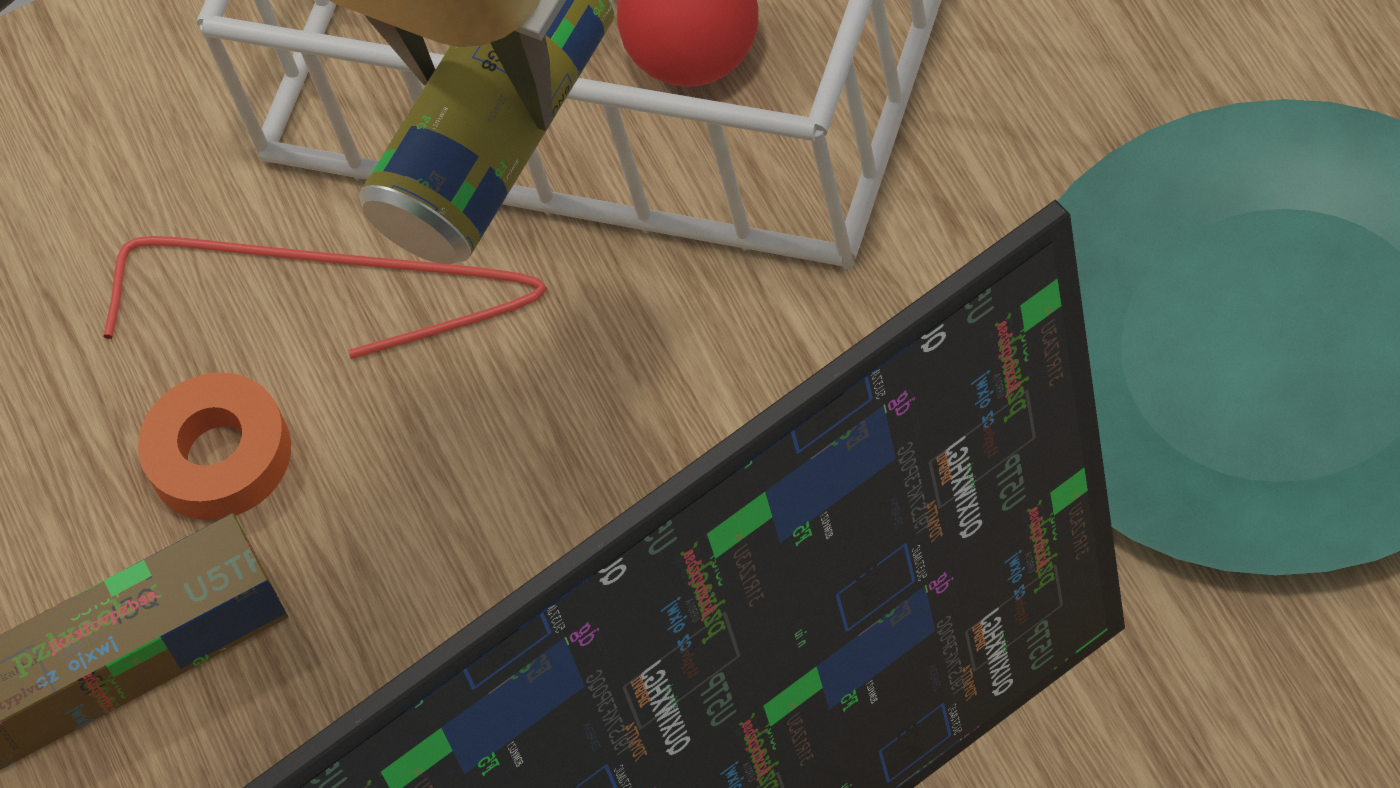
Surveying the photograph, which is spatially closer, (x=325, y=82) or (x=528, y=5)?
(x=528, y=5)

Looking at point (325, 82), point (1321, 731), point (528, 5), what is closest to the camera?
point (528, 5)

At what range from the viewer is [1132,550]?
67.97 inches

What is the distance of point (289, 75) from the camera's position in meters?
1.919

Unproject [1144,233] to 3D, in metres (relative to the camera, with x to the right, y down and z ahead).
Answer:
(0.211, -0.076, 1.800)

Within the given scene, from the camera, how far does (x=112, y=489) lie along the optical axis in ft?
5.998

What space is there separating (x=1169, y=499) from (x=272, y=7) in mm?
553

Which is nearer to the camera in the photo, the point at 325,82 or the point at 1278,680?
the point at 1278,680

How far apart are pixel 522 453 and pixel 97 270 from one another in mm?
252

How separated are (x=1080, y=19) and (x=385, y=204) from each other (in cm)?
46.2

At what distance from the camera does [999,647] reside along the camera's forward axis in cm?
150.1

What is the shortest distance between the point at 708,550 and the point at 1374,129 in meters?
0.620

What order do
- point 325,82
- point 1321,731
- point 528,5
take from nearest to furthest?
point 528,5
point 1321,731
point 325,82

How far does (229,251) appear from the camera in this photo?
74.21 inches

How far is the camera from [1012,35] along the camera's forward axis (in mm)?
1879

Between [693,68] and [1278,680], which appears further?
[693,68]

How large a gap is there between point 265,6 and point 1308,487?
22.16 inches

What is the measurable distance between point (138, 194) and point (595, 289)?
248mm

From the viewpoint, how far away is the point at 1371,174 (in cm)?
179.4

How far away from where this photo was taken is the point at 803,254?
182.3 cm

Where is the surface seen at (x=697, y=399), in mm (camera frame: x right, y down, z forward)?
(-1, 3, 1802)

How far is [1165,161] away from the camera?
1812 mm

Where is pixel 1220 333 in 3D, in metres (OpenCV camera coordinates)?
(0.243, -0.028, 1.771)
